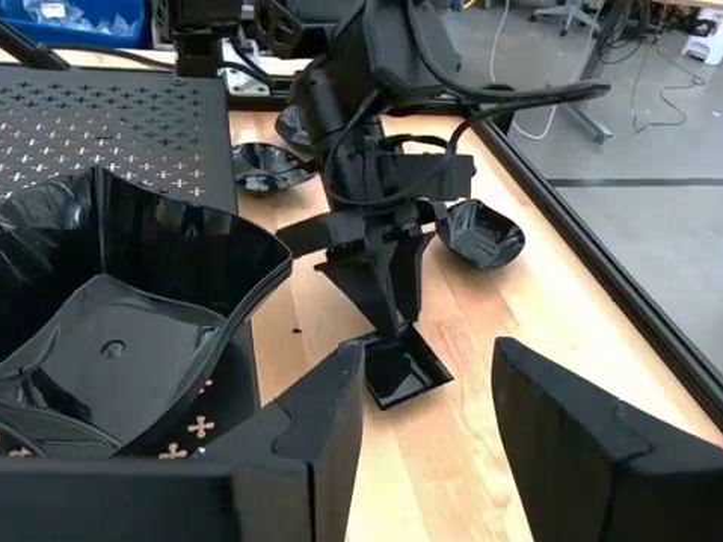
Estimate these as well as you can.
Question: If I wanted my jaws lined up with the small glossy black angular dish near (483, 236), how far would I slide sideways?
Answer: The horizontal offset in the image from the tool tip to the small glossy black angular dish near (483, 236) is 9 centimeters right.

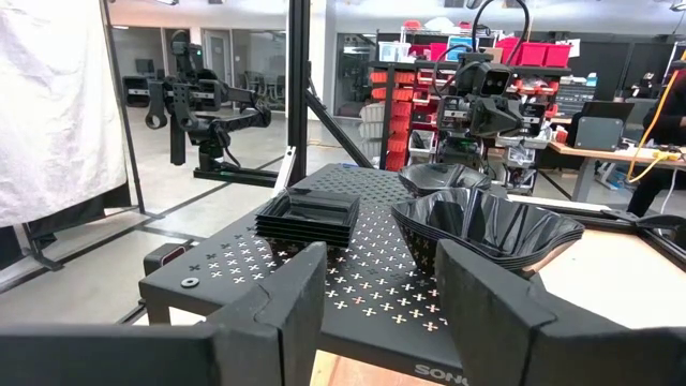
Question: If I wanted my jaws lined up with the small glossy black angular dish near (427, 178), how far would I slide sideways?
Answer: The horizontal offset in the image from the tool tip to the small glossy black angular dish near (427, 178) is 9 centimeters right.

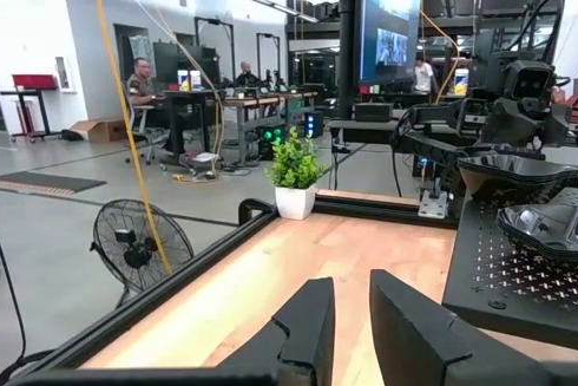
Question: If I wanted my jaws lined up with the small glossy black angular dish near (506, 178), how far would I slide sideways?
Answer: The horizontal offset in the image from the tool tip to the small glossy black angular dish near (506, 178) is 18 centimeters right.

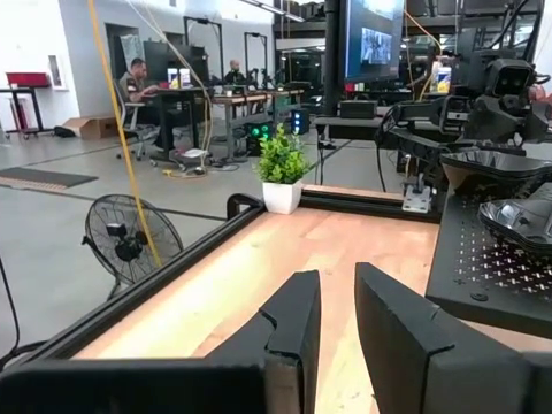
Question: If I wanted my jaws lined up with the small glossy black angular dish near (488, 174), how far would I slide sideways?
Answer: The horizontal offset in the image from the tool tip to the small glossy black angular dish near (488, 174) is 18 centimeters right.

